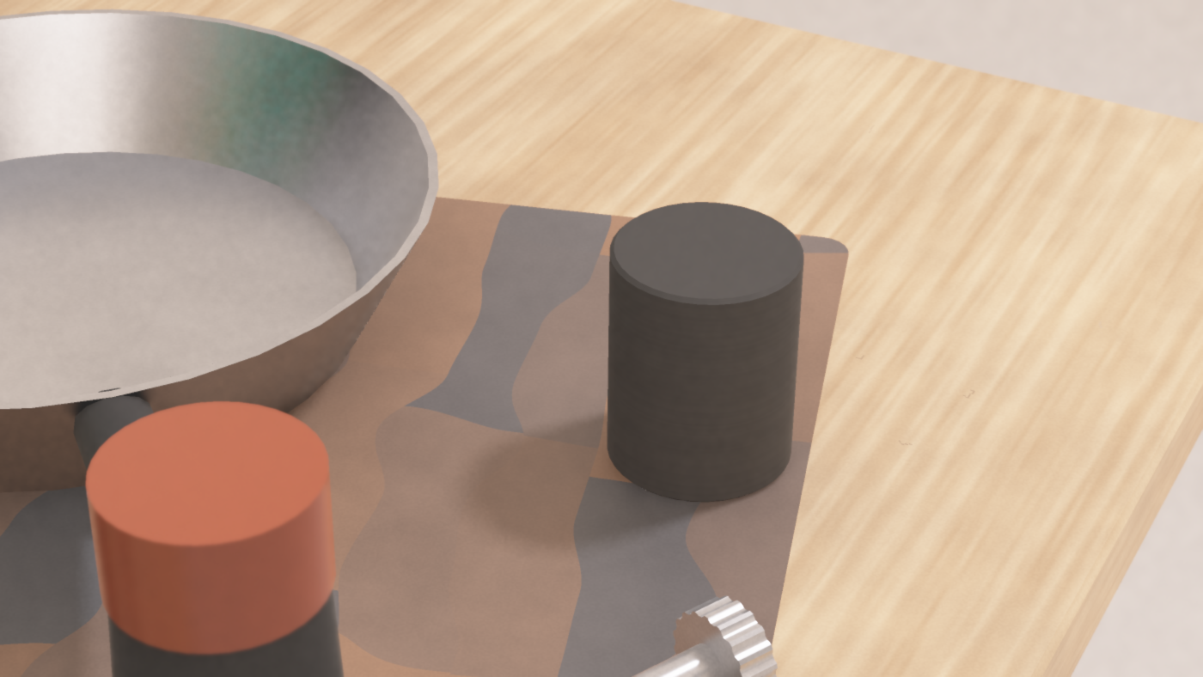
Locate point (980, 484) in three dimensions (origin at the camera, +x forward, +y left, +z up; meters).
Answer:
(0.686, -0.108, -0.041)

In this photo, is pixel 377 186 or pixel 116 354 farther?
pixel 377 186

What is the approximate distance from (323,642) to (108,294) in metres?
0.465

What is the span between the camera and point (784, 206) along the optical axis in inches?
32.06

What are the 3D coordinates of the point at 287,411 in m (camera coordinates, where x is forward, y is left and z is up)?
(0.709, 0.092, -0.021)

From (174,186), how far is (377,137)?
0.258ft

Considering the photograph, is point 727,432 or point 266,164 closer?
point 727,432

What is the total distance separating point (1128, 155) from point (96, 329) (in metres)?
0.360

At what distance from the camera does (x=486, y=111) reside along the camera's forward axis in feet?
2.851

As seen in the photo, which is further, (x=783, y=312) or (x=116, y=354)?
(x=116, y=354)

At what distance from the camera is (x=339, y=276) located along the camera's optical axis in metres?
0.767

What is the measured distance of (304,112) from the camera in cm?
80.9

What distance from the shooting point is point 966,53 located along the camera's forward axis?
116.90 inches

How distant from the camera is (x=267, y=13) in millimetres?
934

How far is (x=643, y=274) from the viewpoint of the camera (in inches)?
25.57

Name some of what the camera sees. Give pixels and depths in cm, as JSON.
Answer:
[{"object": "cylinder", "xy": [703, 350], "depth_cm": 64.7}]

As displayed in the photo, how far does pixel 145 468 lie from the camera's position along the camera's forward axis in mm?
301

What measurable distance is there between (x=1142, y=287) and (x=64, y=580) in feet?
1.152
